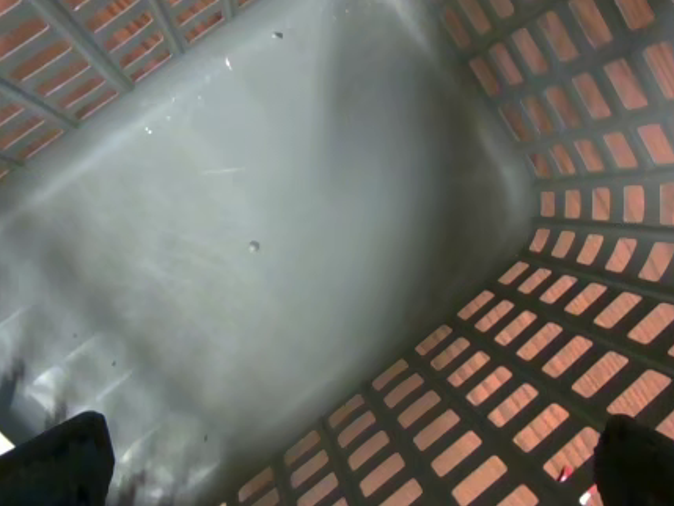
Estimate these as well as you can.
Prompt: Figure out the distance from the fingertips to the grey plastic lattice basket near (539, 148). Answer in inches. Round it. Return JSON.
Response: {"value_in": 11}

